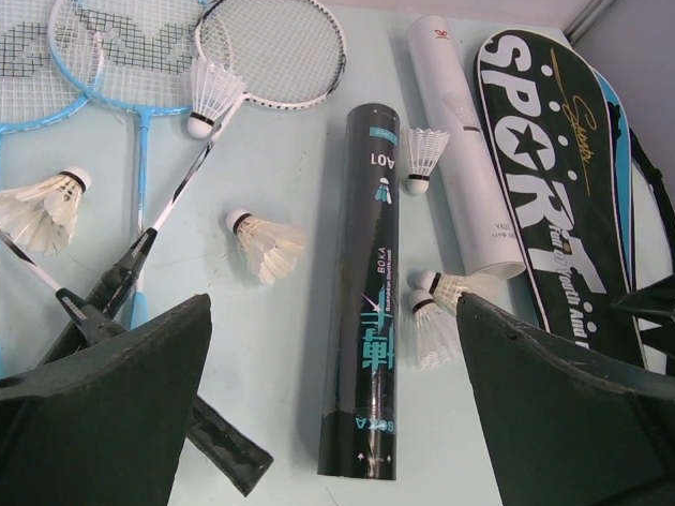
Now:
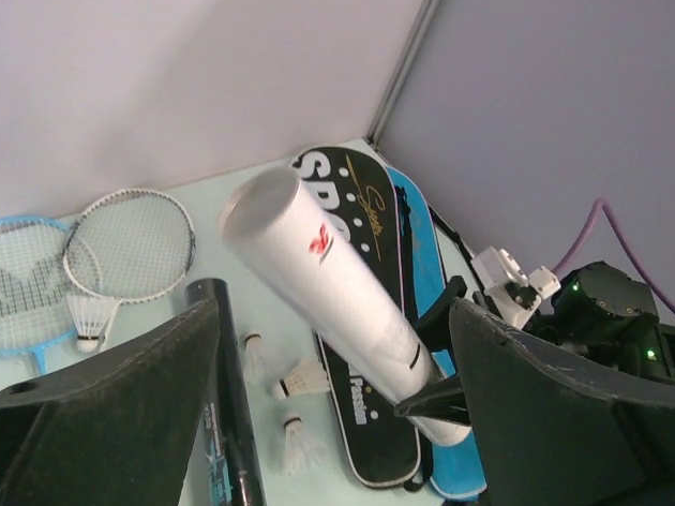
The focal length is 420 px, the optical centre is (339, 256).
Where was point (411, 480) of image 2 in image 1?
hidden
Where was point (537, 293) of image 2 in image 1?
out of view
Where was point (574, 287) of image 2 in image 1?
moved
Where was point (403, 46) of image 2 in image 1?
out of view
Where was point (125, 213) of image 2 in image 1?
[274, 10]
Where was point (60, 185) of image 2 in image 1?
out of view
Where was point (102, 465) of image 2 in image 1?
on the gripper
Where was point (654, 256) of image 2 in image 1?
out of view
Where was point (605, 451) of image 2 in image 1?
on the gripper
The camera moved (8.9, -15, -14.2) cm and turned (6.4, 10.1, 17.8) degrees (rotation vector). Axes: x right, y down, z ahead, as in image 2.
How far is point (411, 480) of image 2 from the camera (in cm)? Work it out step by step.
Same point in image 1: hidden, so can't triangulate
Estimated depth ≈ 57.4 cm
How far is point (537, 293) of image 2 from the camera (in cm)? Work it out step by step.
Same point in image 1: out of view, so can't triangulate
Estimated depth ≈ 34.0 cm
